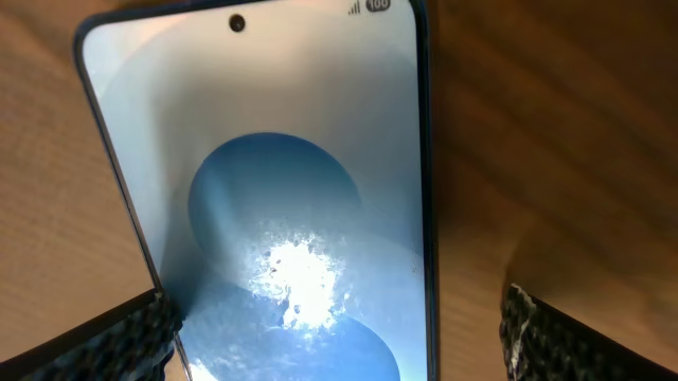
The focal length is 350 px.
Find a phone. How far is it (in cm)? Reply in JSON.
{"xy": [257, 95], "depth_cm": 7.9}
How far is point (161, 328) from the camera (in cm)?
9.2
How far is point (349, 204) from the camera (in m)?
0.085
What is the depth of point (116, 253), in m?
0.099
